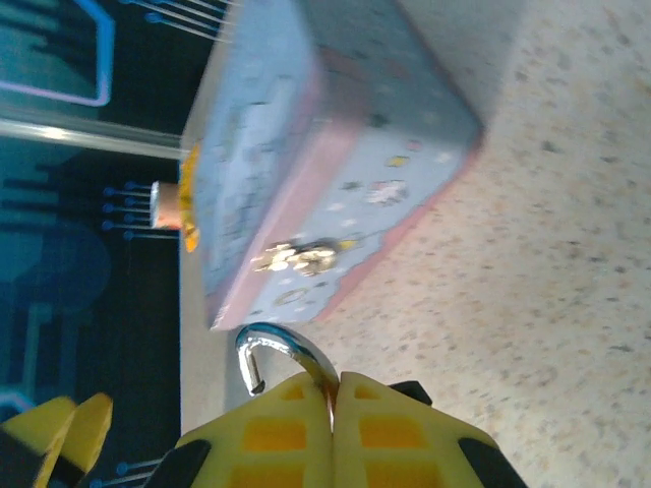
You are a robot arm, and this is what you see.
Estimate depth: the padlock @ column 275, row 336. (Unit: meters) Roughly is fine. 0.09 meters
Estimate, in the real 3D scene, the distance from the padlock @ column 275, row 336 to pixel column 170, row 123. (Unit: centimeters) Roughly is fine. 86 centimeters
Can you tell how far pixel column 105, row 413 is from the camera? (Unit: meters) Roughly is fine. 0.36 meters
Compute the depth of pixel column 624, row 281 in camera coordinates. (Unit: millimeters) 115 millimeters
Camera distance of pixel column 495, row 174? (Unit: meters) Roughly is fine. 0.15 meters
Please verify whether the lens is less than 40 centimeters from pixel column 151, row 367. No
